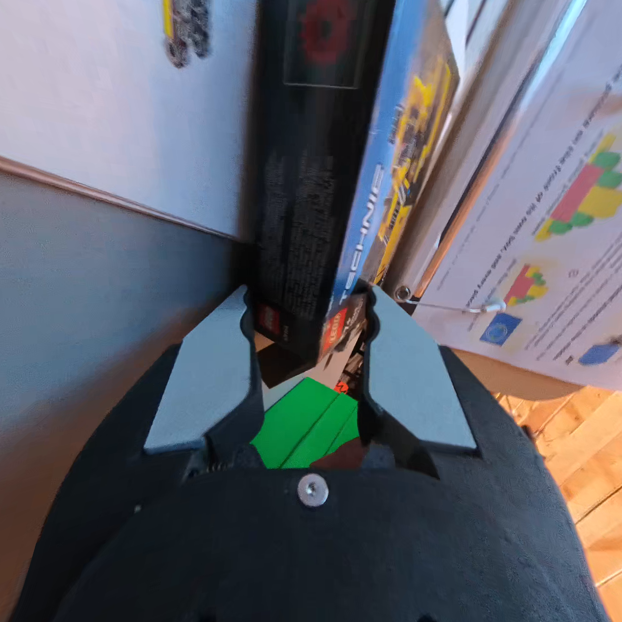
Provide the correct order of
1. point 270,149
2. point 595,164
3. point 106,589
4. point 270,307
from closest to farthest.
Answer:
point 106,589
point 270,149
point 270,307
point 595,164

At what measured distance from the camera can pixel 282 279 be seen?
119mm

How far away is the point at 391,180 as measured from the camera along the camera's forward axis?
0.354 feet

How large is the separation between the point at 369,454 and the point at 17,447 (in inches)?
4.57

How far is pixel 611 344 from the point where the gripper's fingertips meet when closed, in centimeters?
28.6

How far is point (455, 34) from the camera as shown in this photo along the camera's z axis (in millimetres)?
225

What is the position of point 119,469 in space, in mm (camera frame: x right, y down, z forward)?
(-41, 34, 56)

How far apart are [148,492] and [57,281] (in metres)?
0.066

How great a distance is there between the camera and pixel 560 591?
1.63 inches

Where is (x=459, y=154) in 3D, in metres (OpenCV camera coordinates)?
(0.094, -0.099, 0.165)

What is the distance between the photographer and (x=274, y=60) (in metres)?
0.086

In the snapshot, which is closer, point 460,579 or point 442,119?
point 460,579

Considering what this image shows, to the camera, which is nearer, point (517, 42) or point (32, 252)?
point (32, 252)

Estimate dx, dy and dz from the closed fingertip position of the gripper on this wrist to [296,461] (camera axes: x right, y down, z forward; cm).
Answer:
(-1.3, 15.0, 8.3)

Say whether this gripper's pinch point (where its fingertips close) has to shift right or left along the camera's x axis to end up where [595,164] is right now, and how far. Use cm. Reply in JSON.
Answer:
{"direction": "right", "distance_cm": 19.1}

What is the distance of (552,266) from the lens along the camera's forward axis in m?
0.206

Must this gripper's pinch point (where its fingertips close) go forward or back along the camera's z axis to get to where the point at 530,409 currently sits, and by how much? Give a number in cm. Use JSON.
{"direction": "forward", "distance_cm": 467.1}

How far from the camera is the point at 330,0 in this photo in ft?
0.234

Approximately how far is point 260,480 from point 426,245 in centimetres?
18.2

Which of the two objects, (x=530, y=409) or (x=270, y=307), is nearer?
(x=270, y=307)

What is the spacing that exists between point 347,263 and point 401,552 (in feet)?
0.288

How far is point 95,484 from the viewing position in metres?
0.054

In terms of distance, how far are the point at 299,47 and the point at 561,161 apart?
196mm

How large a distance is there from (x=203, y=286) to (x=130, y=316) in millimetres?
33

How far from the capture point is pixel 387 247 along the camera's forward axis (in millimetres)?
150

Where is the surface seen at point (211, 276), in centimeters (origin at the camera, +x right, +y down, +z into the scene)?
(-4.8, -1.6, 12.6)

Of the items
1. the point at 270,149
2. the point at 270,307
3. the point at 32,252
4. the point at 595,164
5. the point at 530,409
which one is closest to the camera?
the point at 32,252
